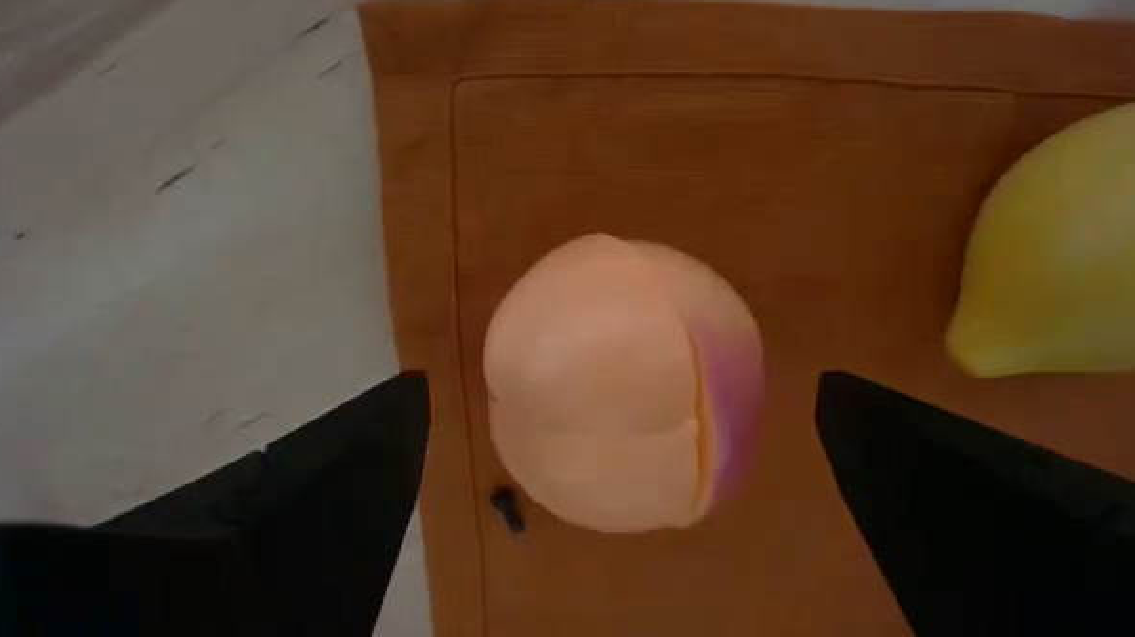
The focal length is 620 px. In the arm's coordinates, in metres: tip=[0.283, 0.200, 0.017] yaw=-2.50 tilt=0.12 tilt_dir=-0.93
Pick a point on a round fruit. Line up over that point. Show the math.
Round fruit: pixel (620, 409)
Going straight down, the gripper lands at: (627, 407)
Error right in the picture ~ -0.003 m
Error up in the picture ~ 0.006 m
Picture right, in the arm's axes = (cos(yaw), sin(yaw)) = (cos(-2.50), sin(-2.50)) = (-0.801, -0.598)
Picture up, in the arm's axes = (-sin(yaw), cos(yaw)) = (0.598, -0.801)
Move = error right * picture right + error up * picture up = -0.003 * (-0.801, -0.598) + 0.006 * (0.598, -0.801) = (0.006, -0.003) m
New position = tip + move = (0.283, 0.200) + (0.006, -0.003) = (0.289, 0.197) m
Length of the move = sqrt(0.006**2 + (-0.003)**2) = 0.007 m
Lined up to begin with (within 0.02 m)? 0.007 < 0.02, so yes
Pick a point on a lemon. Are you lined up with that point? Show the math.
Lemon: pixel (1078, 246)
Going straight down, the gripper lands at: (627, 407)
Error right in the picture ~ 0.072 m
Error up in the picture ~ 0.029 m
Picture right, in the arm's axes = (cos(yaw), sin(yaw)) = (cos(-2.50), sin(-2.50)) = (-0.801, -0.598)
Picture up, in the arm's axes = (-sin(yaw), cos(yaw)) = (0.598, -0.801)
Move = error right * picture right + error up * picture up = 0.072 * (-0.801, -0.598) + 0.029 * (0.598, -0.801) = (-0.040, -0.066) m
New position = tip + move = (0.283, 0.200) + (-0.040, -0.066) = (0.243, 0.134) m
Length of the move = sqrt((-0.040)**2 + (-0.066)**2) = 0.077 m
Lined up (within 0.02 m)? 0.077 >= 0.02, so no
